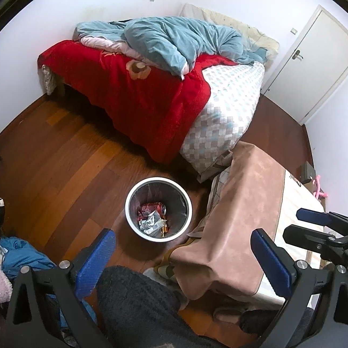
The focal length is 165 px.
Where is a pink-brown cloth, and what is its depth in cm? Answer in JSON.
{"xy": [245, 214], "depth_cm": 48.8}
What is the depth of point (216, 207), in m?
0.591
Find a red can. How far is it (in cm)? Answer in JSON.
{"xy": [154, 206], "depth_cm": 72.9}
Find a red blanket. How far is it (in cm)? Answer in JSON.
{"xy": [138, 88], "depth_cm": 65.9}
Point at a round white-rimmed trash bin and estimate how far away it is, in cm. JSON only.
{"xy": [184, 198], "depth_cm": 63.8}
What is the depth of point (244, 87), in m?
0.872
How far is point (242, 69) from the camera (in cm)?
111.5
